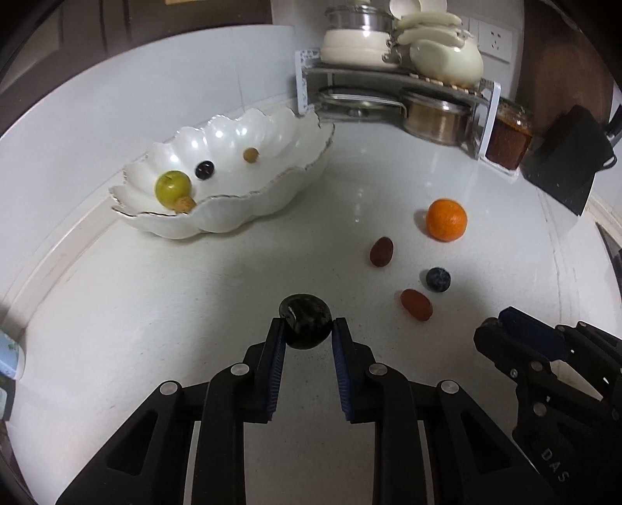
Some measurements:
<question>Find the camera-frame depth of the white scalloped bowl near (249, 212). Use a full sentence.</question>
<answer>Measured from the camera, the white scalloped bowl near (249, 212) is 20.1 cm away.</answer>
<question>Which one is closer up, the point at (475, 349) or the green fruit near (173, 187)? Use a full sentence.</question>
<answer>Of the point at (475, 349) and the green fruit near (173, 187), the lower depth value goes to the point at (475, 349).</answer>
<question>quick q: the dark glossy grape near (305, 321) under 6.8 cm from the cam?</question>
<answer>nope</answer>
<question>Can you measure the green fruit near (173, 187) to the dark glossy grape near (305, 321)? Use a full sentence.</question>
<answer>Between the green fruit near (173, 187) and the dark glossy grape near (305, 321), the distance is 23.0 cm.</answer>
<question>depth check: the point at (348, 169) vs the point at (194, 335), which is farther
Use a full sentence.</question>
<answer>Of the two, the point at (348, 169) and the point at (194, 335), the farther is the point at (348, 169).</answer>
